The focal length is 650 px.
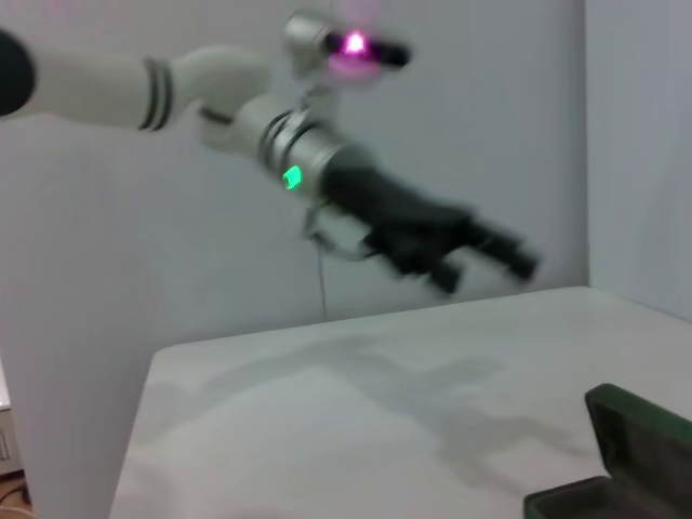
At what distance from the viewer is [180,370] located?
0.709 metres

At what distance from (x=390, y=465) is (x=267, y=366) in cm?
24.8

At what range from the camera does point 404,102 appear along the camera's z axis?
2.675 feet

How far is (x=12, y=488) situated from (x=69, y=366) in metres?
0.745

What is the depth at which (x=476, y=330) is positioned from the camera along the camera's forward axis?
2.534ft

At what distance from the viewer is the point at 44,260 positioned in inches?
29.32

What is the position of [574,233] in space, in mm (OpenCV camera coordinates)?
(312, -40, 928)

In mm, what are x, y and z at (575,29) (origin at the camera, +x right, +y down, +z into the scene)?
(287, -300, 854)

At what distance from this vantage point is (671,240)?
0.755 meters

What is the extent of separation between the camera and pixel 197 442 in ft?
1.804

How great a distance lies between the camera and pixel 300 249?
2.705 feet

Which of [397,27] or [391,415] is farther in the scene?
[397,27]

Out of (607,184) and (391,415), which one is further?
(607,184)

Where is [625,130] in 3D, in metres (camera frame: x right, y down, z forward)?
(0.331, -0.159, 0.803)

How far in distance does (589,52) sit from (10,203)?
2.359 ft

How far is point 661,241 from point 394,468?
47.0 centimetres

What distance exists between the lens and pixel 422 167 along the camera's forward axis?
842 mm

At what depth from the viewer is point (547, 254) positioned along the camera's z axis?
0.925 meters

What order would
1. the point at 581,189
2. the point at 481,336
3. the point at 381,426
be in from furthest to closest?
1. the point at 581,189
2. the point at 481,336
3. the point at 381,426

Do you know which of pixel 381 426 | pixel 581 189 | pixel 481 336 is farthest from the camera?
pixel 581 189

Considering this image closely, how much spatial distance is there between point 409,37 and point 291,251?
298mm

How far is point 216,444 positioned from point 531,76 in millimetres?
606

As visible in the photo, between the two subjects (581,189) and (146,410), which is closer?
(146,410)
